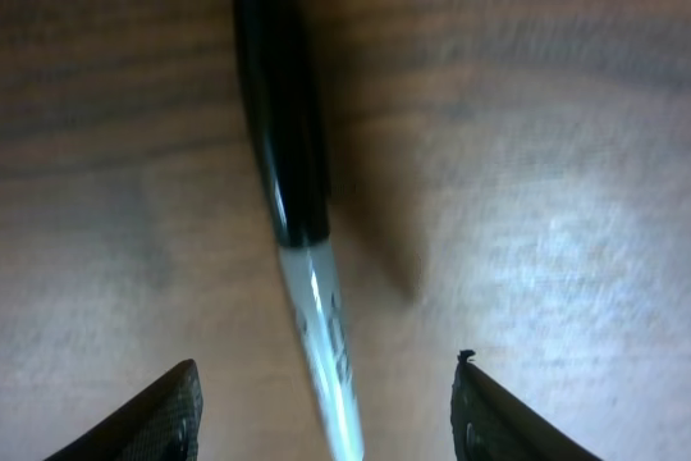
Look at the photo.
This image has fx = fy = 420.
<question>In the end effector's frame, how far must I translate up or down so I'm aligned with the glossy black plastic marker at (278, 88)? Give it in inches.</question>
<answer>2.4 up</answer>
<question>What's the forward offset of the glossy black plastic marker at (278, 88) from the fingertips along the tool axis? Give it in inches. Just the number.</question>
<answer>0.6</answer>
